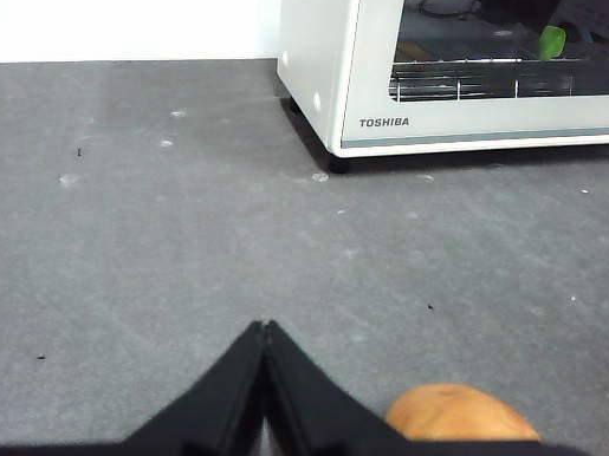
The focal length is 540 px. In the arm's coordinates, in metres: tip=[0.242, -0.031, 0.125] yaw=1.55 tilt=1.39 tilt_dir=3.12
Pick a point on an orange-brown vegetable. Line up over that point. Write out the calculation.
Orange-brown vegetable: pixel (461, 414)
Where the gripper would land: below the image
Gap right in the image ≈ 0.070 m
Gap up in the image ≈ 0.037 m
Image right, in the arm's axes = (cos(yaw), sin(yaw)) = (cos(1.55), sin(1.55)) = (0.021, 1.000)
Image up, in the arm's axes = (-sin(yaw), cos(yaw)) = (-1.000, 0.021)
Move = gap right × image right + gap up × image up = 0.070 × (0.021, 1.000) + 0.037 × (-1.000, 0.021) = (-0.036, 0.071) m
New position = tip + move = (0.242, -0.031) + (-0.036, 0.071) = (0.206, 0.040) m
Distance to move = √((-0.036)² + 0.071²) = 0.080 m
Lined up before the move (within 0.02 m)? 0.080 ≥ 0.02, so no
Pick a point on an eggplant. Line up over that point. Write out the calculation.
Eggplant: pixel (551, 41)
Where the gripper would land: below the image
Gap right in the image ≈ 0.221 m
Gap up in the image ≈ 0.345 m
Image right, in the arm's axes = (cos(yaw), sin(yaw)) = (cos(1.55), sin(1.55)) = (0.021, 1.000)
Image up, in the arm's axes = (-sin(yaw), cos(yaw)) = (-1.000, 0.021)
Move = gap right × image right + gap up × image up = 0.221 × (0.021, 1.000) + 0.345 × (-1.000, 0.021) = (-0.340, 0.228) m
New position = tip + move = (0.242, -0.031) + (-0.340, 0.228) = (-0.098, 0.197) m
Distance to move = √((-0.340)² + 0.228²) = 0.409 m
Lined up before the move (within 0.02 m)? 0.409 ≥ 0.02, so no
